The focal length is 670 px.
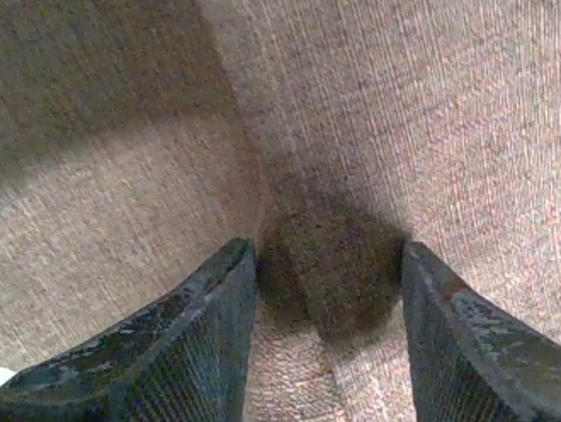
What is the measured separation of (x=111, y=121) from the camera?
191 mm

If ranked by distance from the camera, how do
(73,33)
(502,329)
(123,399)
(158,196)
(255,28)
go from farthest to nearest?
(158,196) → (73,33) → (255,28) → (502,329) → (123,399)

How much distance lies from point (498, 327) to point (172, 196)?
0.425 ft

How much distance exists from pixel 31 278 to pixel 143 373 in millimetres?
141

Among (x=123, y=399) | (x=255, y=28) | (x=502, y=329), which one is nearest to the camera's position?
(x=123, y=399)

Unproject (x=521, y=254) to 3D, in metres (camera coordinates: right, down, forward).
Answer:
(0.056, 0.010, 0.150)

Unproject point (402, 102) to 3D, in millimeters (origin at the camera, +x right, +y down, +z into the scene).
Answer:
(25, -22, 134)

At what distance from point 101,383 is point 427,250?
7.4cm

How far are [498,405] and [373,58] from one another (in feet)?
0.278

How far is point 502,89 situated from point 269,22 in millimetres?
52

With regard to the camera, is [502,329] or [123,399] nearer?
[123,399]

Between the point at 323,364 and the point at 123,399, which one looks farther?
the point at 323,364

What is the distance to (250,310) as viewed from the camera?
13.9cm

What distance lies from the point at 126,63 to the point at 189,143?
29 millimetres

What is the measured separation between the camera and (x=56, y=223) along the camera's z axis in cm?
20.1

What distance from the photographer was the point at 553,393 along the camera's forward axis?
0.067m

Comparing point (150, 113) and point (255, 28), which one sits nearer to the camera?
point (255, 28)

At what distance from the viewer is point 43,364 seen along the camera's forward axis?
86 millimetres

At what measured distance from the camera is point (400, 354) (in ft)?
0.477

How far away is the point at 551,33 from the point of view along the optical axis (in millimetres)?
136

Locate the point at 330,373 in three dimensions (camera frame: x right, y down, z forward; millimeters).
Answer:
(11, 35, 145)

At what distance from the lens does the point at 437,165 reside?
13.9cm

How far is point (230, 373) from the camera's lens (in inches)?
4.60
